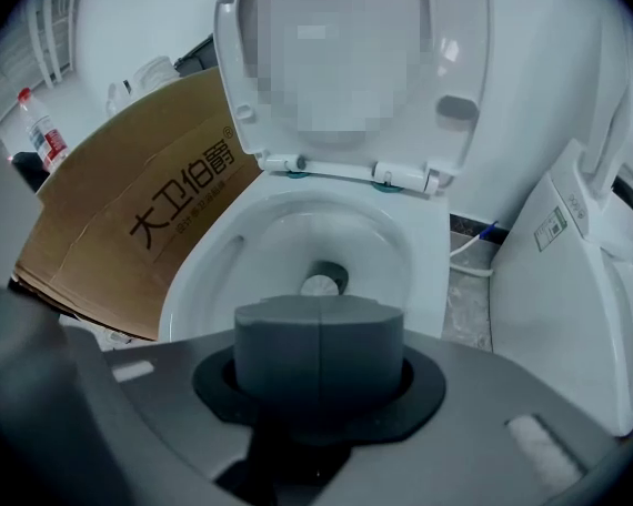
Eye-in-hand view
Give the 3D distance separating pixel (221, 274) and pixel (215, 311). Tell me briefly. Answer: Somewhere around 6.5 cm.
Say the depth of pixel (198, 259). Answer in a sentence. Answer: The camera is 23.4 cm from pixel (198, 259).
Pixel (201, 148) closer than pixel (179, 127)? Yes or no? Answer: no
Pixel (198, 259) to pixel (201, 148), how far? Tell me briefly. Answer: ~30.7 cm
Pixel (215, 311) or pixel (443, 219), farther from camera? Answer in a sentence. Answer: Pixel (215, 311) sits farther back.
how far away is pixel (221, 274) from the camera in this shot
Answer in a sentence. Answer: Its depth is about 27.0 cm.
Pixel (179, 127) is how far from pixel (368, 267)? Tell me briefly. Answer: Roughly 51.8 cm in a straight line.
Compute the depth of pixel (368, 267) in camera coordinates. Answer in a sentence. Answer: The camera is 30.7 cm from pixel (368, 267).
